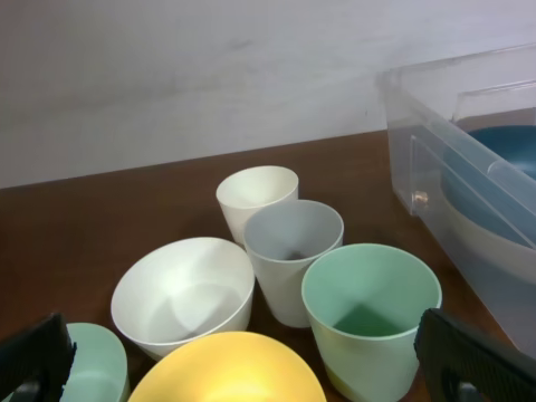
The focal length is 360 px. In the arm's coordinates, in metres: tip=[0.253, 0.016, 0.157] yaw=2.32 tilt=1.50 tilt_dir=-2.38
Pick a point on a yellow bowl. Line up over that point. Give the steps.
Yellow bowl: at (232, 366)
Going straight down, the gripper lands: below the picture
Gap right in the picture ~ -0.034 m
Gap up in the picture ~ 0.089 m
Picture right, in the arm's axes = (cos(yaw), sin(yaw)) = (cos(2.32), sin(2.32)) = (-0.681, 0.732)
Picture up, in the arm's axes = (-sin(yaw), cos(yaw)) = (-0.732, -0.681)
Move = gap right * picture right + gap up * picture up = -0.034 * (-0.681, 0.732) + 0.089 * (-0.732, -0.681) = (-0.042, -0.085) m
New position = tip + move = (0.253, 0.016) + (-0.042, -0.085) = (0.211, -0.069) m
Length of the move = sqrt((-0.042)**2 + (-0.085)**2) = 0.095 m
Already lined up (within 0.02 m)? 0.095 >= 0.02, so no
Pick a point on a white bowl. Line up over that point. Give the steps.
White bowl: at (185, 288)
Going straight down, the gripper lands: below the picture
Gap right in the picture ~ -0.090 m
Gap up in the picture ~ 0.198 m
Picture right, in the arm's axes = (cos(yaw), sin(yaw)) = (cos(2.32), sin(2.32)) = (-0.681, 0.732)
Picture up, in the arm's axes = (-sin(yaw), cos(yaw)) = (-0.732, -0.681)
Move = gap right * picture right + gap up * picture up = -0.090 * (-0.681, 0.732) + 0.198 * (-0.732, -0.681) = (-0.084, -0.201) m
New position = tip + move = (0.253, 0.016) + (-0.084, -0.201) = (0.169, -0.185) m
Length of the move = sqrt((-0.084)**2 + (-0.201)**2) = 0.218 m
Already lined up (within 0.02 m)? 0.218 >= 0.02, so no
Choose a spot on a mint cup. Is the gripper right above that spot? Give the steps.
Mint cup: at (370, 286)
Going straight down, the gripper lands: below the picture
Gap right in the picture ~ 0.068 m
Gap up in the picture ~ 0.124 m
Picture right, in the arm's axes = (cos(yaw), sin(yaw)) = (cos(2.32), sin(2.32)) = (-0.681, 0.732)
Picture up, in the arm's axes = (-sin(yaw), cos(yaw)) = (-0.732, -0.681)
Move = gap right * picture right + gap up * picture up = 0.068 * (-0.681, 0.732) + 0.124 * (-0.732, -0.681) = (-0.137, -0.035) m
New position = tip + move = (0.253, 0.016) + (-0.137, -0.035) = (0.116, -0.019) m
Length of the move = sqrt((-0.137)**2 + (-0.035)**2) = 0.141 m
Lined up (within 0.02 m)? 0.141 >= 0.02, so no
